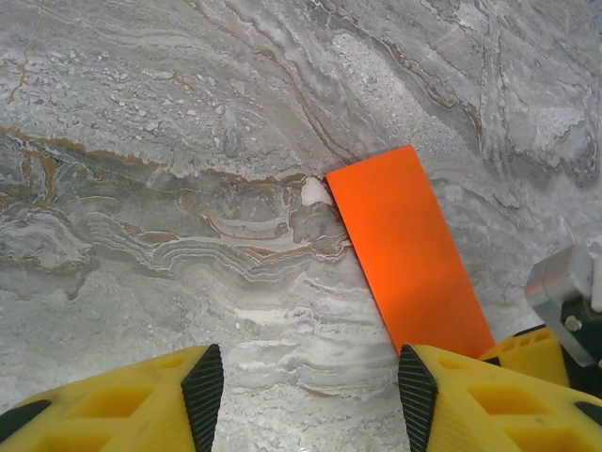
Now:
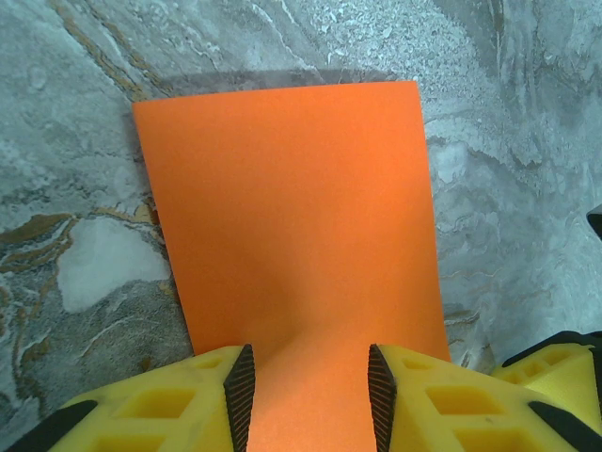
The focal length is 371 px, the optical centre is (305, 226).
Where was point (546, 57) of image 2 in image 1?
[516, 149]
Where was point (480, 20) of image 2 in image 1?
[466, 127]
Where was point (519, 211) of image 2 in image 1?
[504, 231]
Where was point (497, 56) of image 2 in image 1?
[479, 145]
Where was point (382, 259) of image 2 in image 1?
[415, 227]
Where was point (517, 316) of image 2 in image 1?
[510, 296]
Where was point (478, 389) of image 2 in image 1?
on the gripper
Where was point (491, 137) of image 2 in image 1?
[478, 185]
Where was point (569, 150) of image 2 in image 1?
[544, 205]
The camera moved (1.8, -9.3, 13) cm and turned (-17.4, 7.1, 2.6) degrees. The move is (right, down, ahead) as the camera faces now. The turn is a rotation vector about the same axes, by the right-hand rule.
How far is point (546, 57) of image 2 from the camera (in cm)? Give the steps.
In image 1: (516, 149)
Lens distortion: small
Corrected for the turn = (516, 149) rotated by (17.4, -7.1, -2.6) degrees = (473, 19)
Parallax in x = 473 − 546 = -73 px
Pixels from centre = 473 − 305 = 168 px
Depth = (focal length × move right − pixels from centre × move ahead) / parallax = (371 × 1.8 − 168 × 13) / (-73) = (667.8 − 2184) / (-73) = -1516.2 / (-73) = 20.8 cm
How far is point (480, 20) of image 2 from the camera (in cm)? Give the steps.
In image 1: (466, 127)
Lens distortion: small
Corrected for the turn = (466, 127) rotated by (17.4, -7.1, -2.6) degrees = (424, -8)
Parallax in x = 424 − 480 = -56 px
Pixels from centre = 424 − 305 = 119 px
Depth = (focal length × move right − pixels from centre × move ahead) / parallax = (371 × 1.8 − 119 × 13) / (-56) = (667.8 − 1547) / (-56) = -879.2 / (-56) = 15.7 cm
